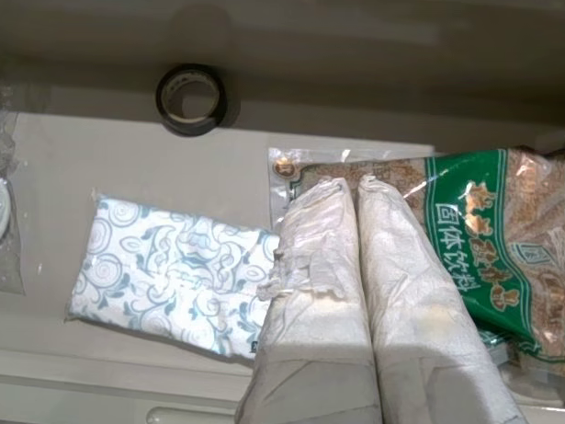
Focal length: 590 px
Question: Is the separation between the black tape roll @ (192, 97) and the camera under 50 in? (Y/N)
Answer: Y.

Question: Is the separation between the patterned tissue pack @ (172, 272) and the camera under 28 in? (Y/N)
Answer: Y.

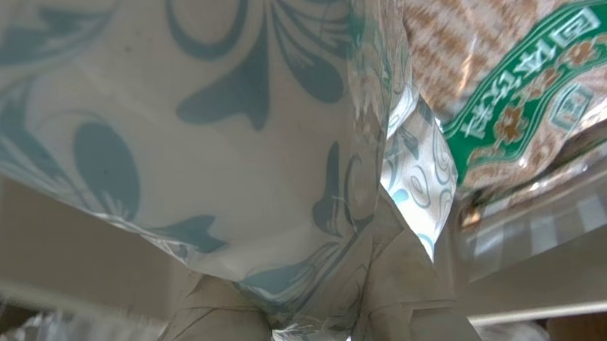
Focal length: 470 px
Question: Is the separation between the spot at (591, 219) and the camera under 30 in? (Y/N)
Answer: Y.

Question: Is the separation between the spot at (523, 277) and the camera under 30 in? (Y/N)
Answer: Y.

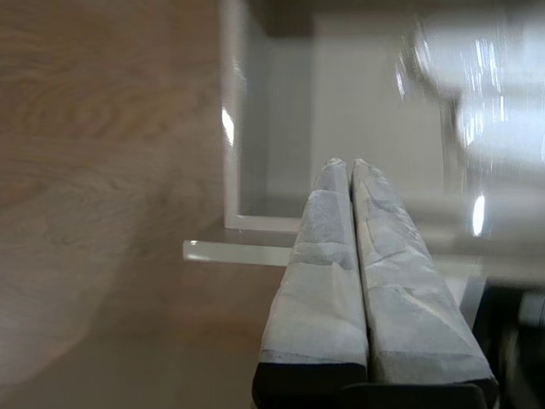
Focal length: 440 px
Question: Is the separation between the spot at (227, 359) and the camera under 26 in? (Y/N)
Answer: N.

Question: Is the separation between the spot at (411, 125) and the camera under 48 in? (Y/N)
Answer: Y.

